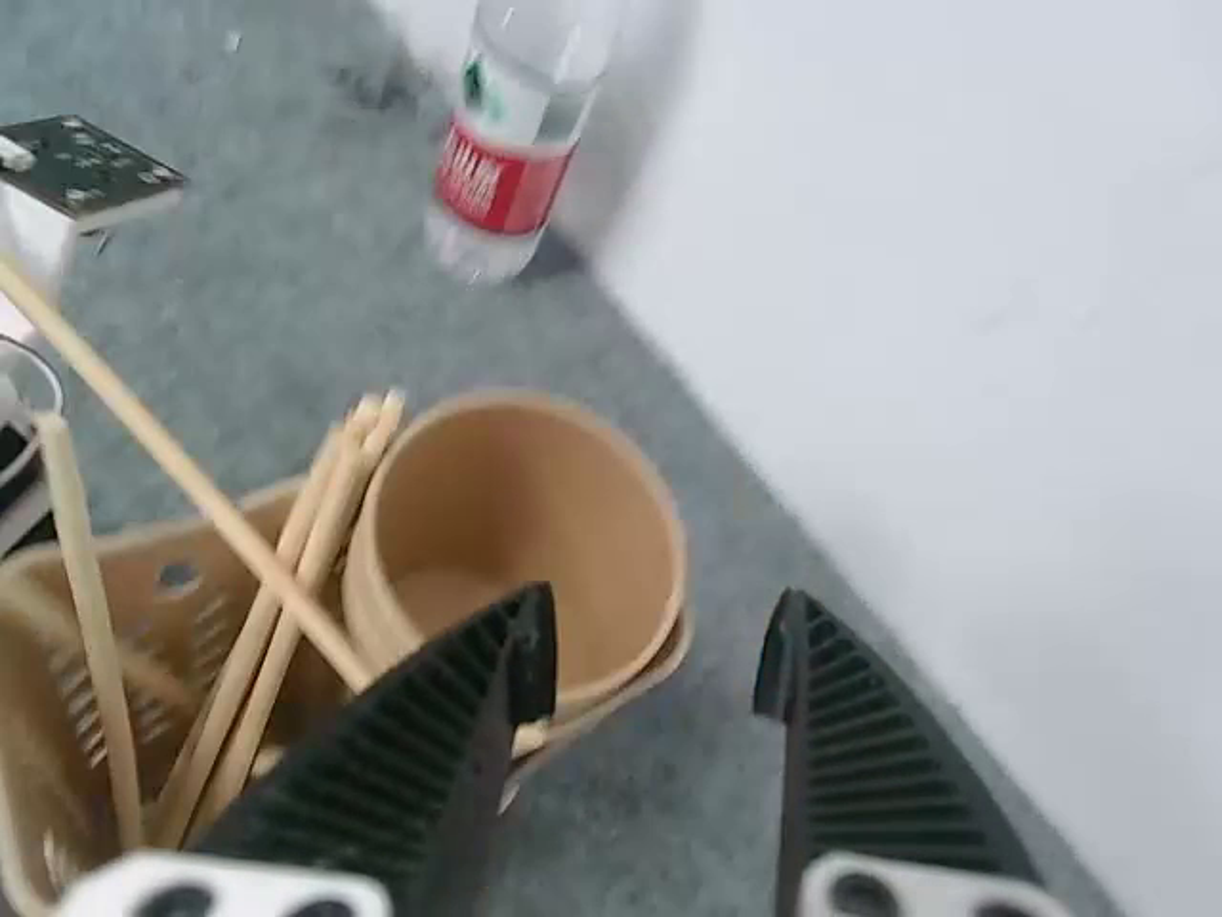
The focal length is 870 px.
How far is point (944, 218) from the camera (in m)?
0.361
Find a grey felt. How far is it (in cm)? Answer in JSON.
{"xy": [273, 300], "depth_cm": 42.5}
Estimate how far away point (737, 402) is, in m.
0.476
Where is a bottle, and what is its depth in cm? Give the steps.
Pixel: (537, 56)
Edges: (453, 118), (574, 148)
Size in pixels = √((574 - 453)² + (148 - 118)²) = 125 px
Actual size ≈ 5.9 cm
Distance from the camera = focal length × actual size / size in pixels = 870 × 5.9 / 125 = 41.1 cm
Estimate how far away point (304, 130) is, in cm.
49.6
